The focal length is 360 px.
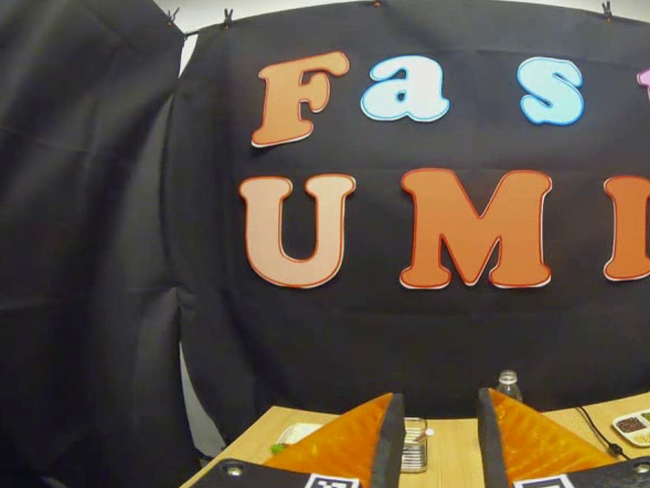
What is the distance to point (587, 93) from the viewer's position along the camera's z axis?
60.2 centimetres

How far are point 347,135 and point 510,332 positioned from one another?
2.029ft

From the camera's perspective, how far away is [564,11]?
611mm

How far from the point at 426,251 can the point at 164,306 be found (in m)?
0.69

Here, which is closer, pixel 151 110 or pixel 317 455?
pixel 317 455

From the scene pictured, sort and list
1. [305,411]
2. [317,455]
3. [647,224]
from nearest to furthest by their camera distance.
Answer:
1. [317,455]
2. [647,224]
3. [305,411]

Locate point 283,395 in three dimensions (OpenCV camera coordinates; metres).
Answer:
(-0.139, 0.451, 0.864)

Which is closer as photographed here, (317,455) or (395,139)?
(317,455)

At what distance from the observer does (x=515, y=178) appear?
2.111ft

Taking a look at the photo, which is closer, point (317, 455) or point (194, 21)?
point (317, 455)

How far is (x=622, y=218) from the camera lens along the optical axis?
0.57 metres

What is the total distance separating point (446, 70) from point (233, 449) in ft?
3.46

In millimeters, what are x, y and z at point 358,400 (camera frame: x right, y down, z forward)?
(54, 430, 786)

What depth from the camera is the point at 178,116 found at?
912 mm

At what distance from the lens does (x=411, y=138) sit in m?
0.72

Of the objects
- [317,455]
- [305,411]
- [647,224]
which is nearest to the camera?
[317,455]

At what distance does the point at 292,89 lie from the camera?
2.682 ft

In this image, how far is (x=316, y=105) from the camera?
0.80 m

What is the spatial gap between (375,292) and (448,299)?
0.16 metres

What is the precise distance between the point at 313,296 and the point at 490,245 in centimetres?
40.9

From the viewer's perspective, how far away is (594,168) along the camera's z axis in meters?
0.60

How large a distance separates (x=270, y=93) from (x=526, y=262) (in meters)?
0.78

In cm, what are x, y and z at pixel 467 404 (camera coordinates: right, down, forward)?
(29.9, 43.8, 70.2)
